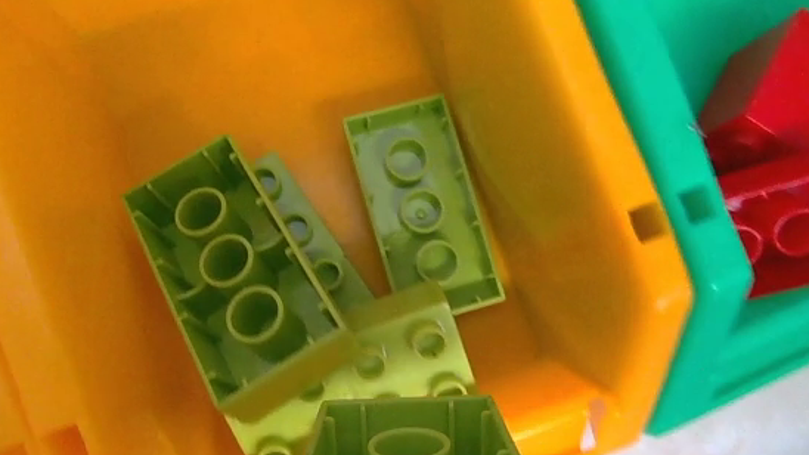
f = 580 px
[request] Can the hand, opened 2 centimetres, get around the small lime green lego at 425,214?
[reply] No.
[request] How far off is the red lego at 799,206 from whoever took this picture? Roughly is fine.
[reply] 15 centimetres.
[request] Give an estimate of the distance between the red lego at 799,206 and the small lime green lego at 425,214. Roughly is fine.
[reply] 10 centimetres.
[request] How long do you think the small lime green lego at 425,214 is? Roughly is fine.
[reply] 6 centimetres.
